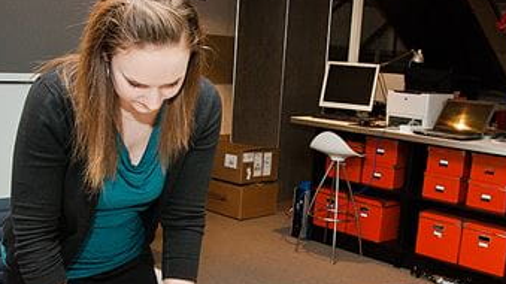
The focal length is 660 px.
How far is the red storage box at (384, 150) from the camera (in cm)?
446.1
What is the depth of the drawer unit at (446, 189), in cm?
416.0
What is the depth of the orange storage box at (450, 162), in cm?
412.1
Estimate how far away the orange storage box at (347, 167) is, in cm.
468.8
